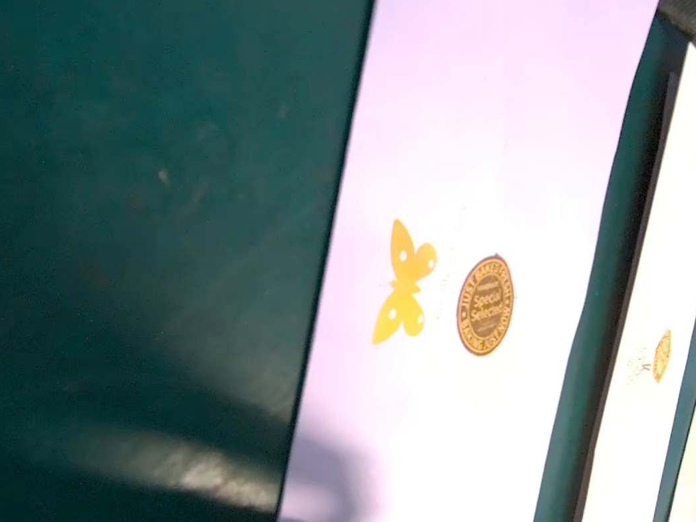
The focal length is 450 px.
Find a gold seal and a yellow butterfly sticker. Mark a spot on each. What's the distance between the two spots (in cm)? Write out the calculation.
Gold seal: at (484, 310), depth ~ 11.9 cm
Yellow butterfly sticker: at (413, 260), depth ~ 9.9 cm
Gap in the image plane ~ 2.4 cm
Depth gap = 11.9 - 9.9 = 2.0 cm
Total distance = sqrt(gap in the image plane**2 + depth gap**2) = sqrt(2.4**2 + 2.0**2) = 3.1 cm
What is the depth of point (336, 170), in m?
0.08
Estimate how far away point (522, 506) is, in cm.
15.1
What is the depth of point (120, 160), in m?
0.06
